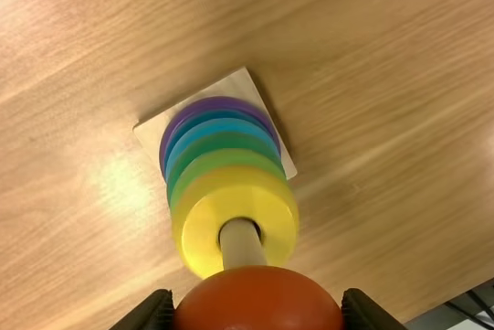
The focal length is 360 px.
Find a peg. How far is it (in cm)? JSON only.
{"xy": [242, 246], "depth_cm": 11.6}
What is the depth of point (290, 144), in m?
0.270
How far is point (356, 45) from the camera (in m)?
0.251
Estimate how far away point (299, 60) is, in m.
0.249
